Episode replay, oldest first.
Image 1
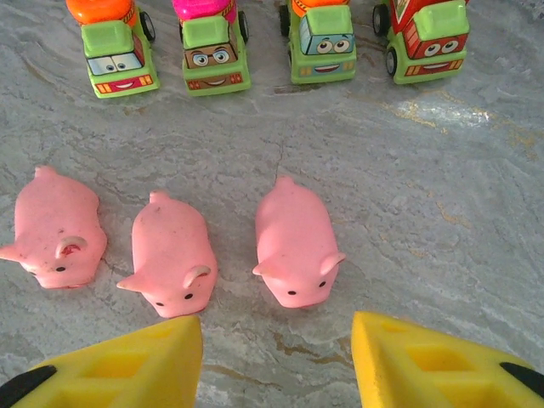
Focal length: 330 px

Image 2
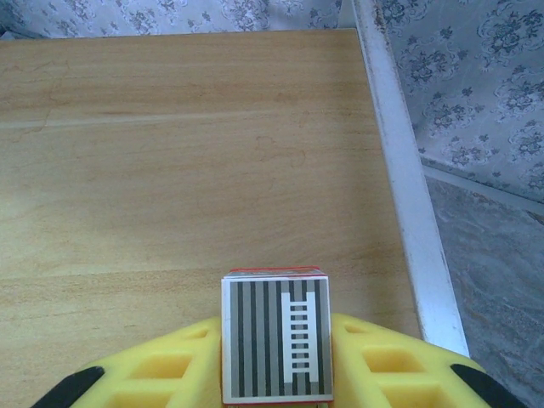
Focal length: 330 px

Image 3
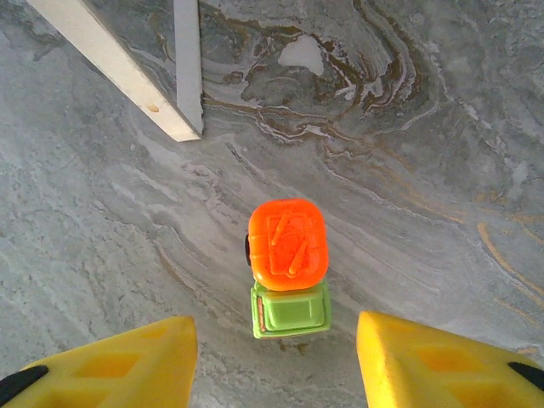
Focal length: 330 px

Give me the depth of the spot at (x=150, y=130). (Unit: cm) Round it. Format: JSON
{"answer_cm": 15}

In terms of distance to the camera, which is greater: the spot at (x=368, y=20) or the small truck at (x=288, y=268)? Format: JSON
{"answer": "spot at (x=368, y=20)"}

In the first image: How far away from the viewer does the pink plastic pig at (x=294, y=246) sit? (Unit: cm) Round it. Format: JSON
{"answer_cm": 12}

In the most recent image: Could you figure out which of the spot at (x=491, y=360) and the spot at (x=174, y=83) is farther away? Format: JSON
{"answer": "spot at (x=174, y=83)"}

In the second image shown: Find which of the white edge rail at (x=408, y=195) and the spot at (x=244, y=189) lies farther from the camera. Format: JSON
{"answer": "spot at (x=244, y=189)"}

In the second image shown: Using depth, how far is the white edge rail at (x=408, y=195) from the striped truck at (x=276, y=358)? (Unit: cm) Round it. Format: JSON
{"answer_cm": 7}

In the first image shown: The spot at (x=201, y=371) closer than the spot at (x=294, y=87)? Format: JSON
{"answer": true}

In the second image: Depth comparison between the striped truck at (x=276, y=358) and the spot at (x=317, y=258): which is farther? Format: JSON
{"answer": "spot at (x=317, y=258)"}

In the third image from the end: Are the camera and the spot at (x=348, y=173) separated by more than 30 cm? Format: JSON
{"answer": false}

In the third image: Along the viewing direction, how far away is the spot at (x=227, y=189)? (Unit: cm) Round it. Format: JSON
{"answer_cm": 15}

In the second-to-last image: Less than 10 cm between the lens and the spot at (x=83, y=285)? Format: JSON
{"answer": false}

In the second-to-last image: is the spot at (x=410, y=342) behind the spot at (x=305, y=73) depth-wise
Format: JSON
{"answer": false}

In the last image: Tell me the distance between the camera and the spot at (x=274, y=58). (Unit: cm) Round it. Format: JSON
{"answer_cm": 15}

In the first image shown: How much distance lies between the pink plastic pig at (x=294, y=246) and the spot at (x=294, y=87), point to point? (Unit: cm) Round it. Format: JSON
{"answer_cm": 8}

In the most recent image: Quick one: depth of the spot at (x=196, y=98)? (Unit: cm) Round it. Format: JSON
{"answer_cm": 15}

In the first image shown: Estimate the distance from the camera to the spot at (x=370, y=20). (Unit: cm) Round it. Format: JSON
{"answer_cm": 16}

